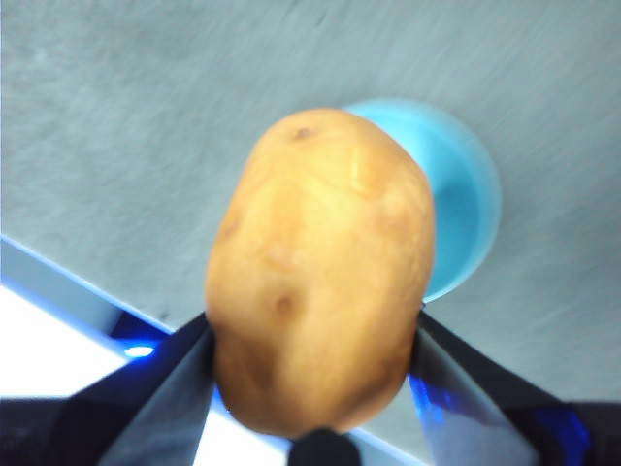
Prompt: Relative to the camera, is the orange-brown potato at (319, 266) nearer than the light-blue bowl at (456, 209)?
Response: yes

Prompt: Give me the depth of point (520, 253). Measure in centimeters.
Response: 28.9 cm

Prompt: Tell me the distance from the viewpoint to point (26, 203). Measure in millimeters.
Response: 326 mm

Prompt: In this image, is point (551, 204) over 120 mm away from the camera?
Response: yes

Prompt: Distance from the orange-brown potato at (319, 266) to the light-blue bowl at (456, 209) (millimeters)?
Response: 191 mm

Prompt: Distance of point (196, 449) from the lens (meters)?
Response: 0.107 m

